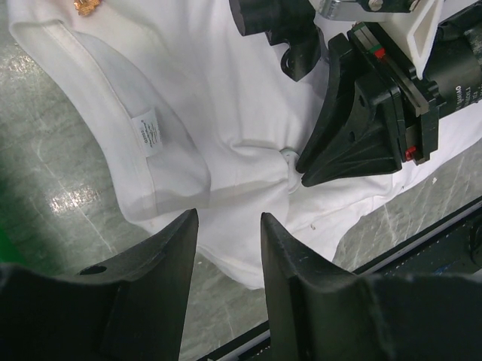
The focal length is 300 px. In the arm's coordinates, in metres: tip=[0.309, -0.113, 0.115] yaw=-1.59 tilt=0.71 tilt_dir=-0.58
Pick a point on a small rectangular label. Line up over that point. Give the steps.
Small rectangular label: at (146, 125)
Spot straight below the gripper: (180, 169)
Error right in the picture: about -0.024 m
Error up in the picture: about 0.036 m
Picture right, in the arm's axes = (cos(yaw), sin(yaw)) = (cos(-1.59), sin(-1.59)) = (-0.019, -1.000)
Picture up, in the arm's axes = (-sin(yaw), cos(yaw)) = (1.000, -0.019)
Move = error right * picture right + error up * picture up = -0.024 * (-0.019, -1.000) + 0.036 * (1.000, -0.019) = (0.036, 0.023) m
Goal = tip + move = (0.309, -0.113) + (0.036, 0.023) = (0.345, -0.090) m
Distance to move = sqrt(0.036^2 + 0.023^2) = 0.043 m
Lined up before the move (within 0.02 m)? 0.043 >= 0.02, so no
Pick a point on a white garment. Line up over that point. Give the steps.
White garment: at (175, 58)
Spot straight below the gripper: (180, 169)
Error right in the picture: about -0.001 m
Error up in the picture: about 0.084 m
Picture right, in the arm's axes = (cos(yaw), sin(yaw)) = (cos(-1.59), sin(-1.59)) = (-0.019, -1.000)
Picture up, in the arm's axes = (-sin(yaw), cos(yaw)) = (1.000, -0.019)
Move = error right * picture right + error up * picture up = -0.001 * (-0.019, -1.000) + 0.084 * (1.000, -0.019) = (0.084, -0.001) m
Goal = tip + move = (0.309, -0.113) + (0.084, -0.001) = (0.393, -0.114) m
Distance to move = sqrt(0.084^2 + (-0.001)^2) = 0.084 m
Lined up before the move (within 0.02 m)? 0.084 >= 0.02, so no
